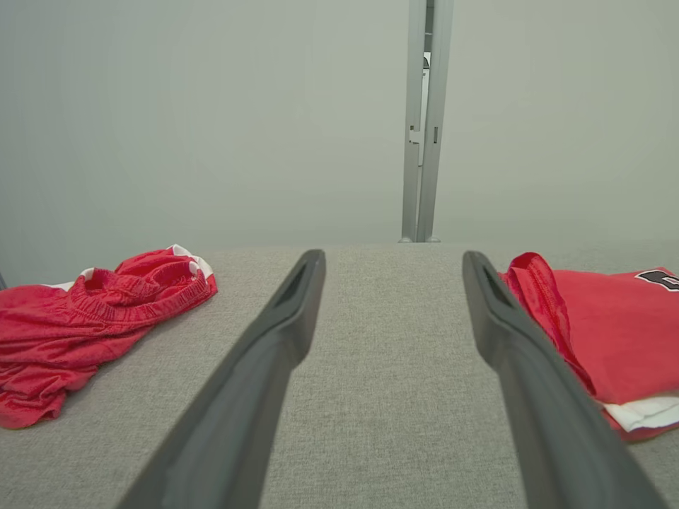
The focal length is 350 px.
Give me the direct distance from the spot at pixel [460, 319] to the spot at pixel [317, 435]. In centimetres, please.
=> 17.1 cm
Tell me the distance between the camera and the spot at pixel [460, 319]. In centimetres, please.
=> 33.1 cm
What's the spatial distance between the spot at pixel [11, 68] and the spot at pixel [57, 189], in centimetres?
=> 24.8 cm
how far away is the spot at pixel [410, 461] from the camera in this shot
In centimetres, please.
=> 22.3 cm
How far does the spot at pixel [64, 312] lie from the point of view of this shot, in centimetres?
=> 31.0 cm
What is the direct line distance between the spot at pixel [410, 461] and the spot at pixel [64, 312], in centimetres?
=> 30.2 cm
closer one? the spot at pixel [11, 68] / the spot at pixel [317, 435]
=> the spot at pixel [317, 435]
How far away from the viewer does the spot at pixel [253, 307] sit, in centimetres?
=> 37.9 cm
